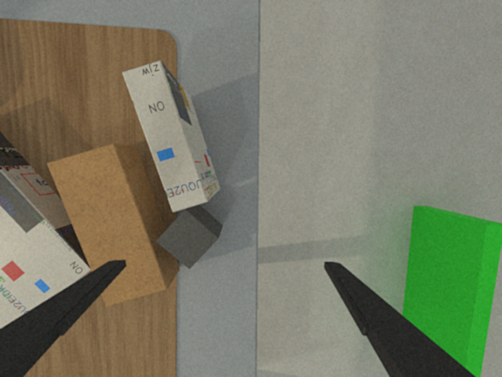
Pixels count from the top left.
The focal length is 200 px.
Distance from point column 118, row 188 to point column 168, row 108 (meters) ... 0.078
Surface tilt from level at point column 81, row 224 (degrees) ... 0
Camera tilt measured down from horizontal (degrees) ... 83
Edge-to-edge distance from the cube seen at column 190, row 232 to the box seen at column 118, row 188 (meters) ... 0.005
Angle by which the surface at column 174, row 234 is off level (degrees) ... 0
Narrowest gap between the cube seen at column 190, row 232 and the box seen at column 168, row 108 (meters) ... 0.005
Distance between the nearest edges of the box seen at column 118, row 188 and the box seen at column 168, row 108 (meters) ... 0.036
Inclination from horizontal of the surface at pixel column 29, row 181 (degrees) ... 90
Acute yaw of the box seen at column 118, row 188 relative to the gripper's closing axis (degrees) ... 73
